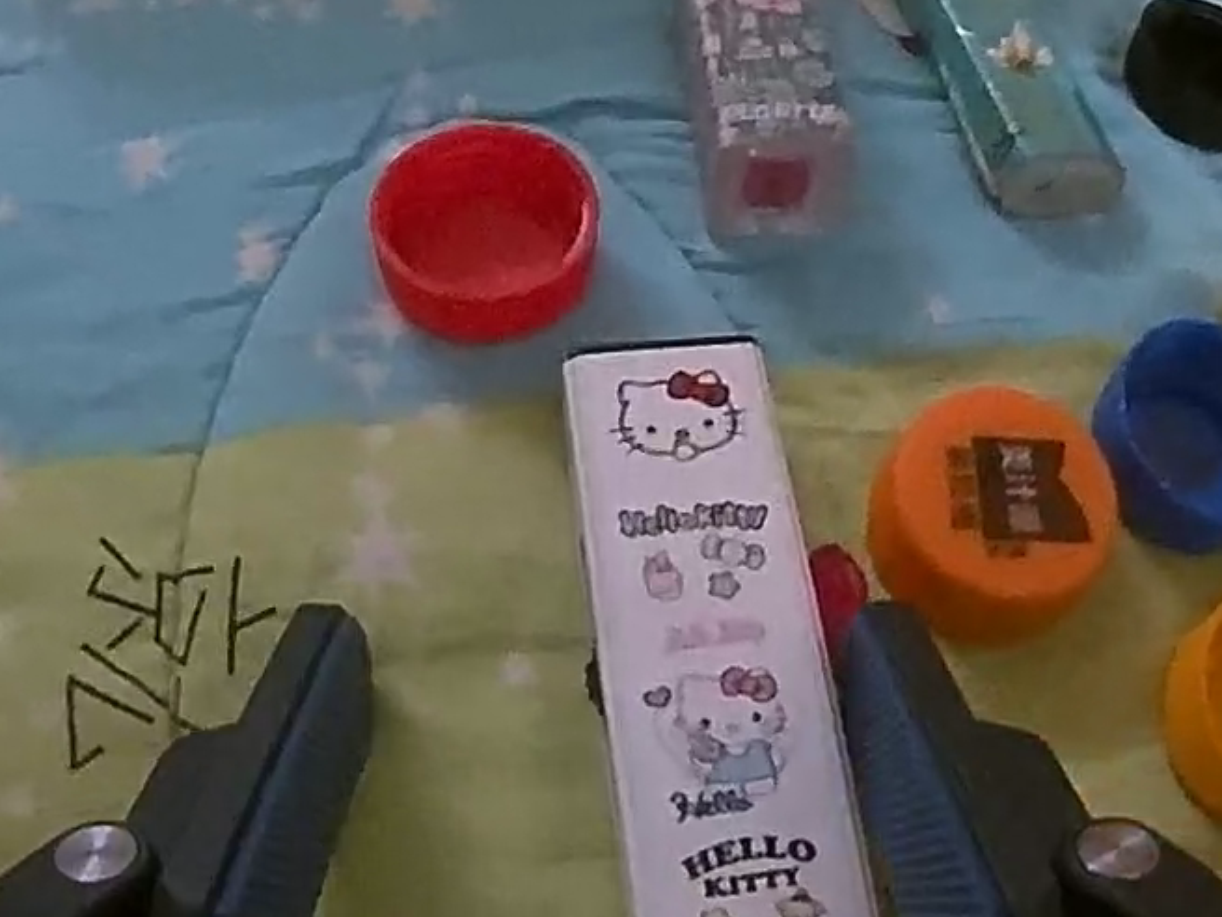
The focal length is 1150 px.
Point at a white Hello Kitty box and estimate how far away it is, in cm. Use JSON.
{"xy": [725, 692], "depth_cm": 11.5}
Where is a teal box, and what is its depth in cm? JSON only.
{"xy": [1006, 66], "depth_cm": 17.3}
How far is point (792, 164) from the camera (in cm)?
15.5
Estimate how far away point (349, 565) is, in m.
0.13
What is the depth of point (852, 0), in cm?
19.4
